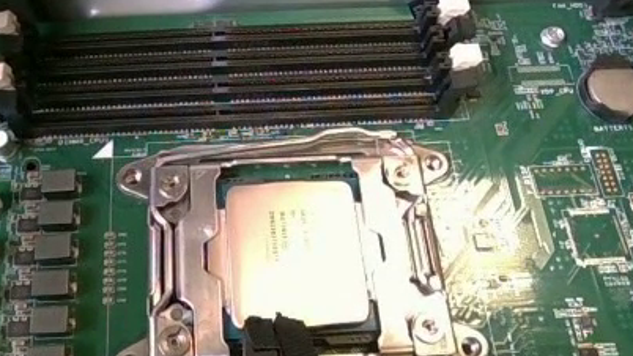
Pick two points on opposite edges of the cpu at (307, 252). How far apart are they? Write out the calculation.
Physical span ≈ 4.1 cm
Endpoints: (220, 256), (362, 251)
Apparent span = sqrt((362 - 220)^2 + (256 - 251)^2) = 142 px
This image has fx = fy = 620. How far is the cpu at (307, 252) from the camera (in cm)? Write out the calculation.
Depth = focal length * physical span / apparent span = 620 * 4.1 / 142 = 17.9 cm
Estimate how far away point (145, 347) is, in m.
0.173
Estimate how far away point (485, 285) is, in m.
0.181
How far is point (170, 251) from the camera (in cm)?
18.1
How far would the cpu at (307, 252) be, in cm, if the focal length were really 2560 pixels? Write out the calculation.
Depth = focal length * physical span / apparent span = 2560 * 4.1 / 142 = 73.9 cm
